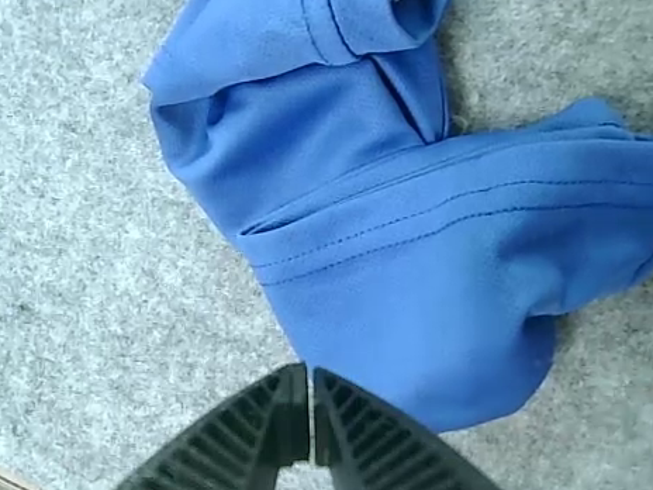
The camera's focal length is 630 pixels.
**I need to know which is nearer the camera, the blue shirt at (444, 247) or pixel (151, 489).**
Pixel (151, 489) is the nearer one.

**Who is nearer to the camera, pixel (75, 330) or pixel (432, 361)?**
The nearer one is pixel (432, 361).

**Find the real distance, not the image one, between pixel (400, 279) and the blue shirt at (444, 247). Give it in cm. No need to be exact.**
Approximately 2 centimeters.

**How much depth separates pixel (303, 48) from pixel (176, 261) (cm)? No need to be exact.**
It's 8 centimeters farther away.

